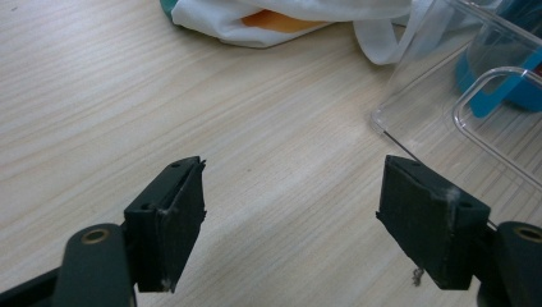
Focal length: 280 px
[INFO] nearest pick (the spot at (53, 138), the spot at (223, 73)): the spot at (53, 138)
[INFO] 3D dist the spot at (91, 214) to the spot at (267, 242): 82 millimetres
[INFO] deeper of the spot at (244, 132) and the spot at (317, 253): the spot at (244, 132)
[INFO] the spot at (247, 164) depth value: 145 millimetres
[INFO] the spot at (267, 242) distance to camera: 125 millimetres
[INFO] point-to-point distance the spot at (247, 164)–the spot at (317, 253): 56 millimetres
